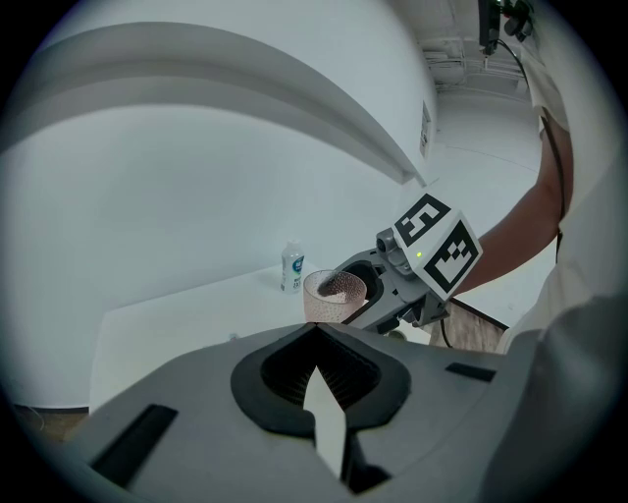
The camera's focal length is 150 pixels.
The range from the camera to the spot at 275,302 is 435 millimeters.
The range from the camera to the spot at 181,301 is 350 millimeters.
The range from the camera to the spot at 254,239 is 554 millimeters.
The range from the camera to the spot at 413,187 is 1399 millimeters.
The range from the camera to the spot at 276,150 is 476 millimeters.
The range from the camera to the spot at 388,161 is 1026 millimeters.
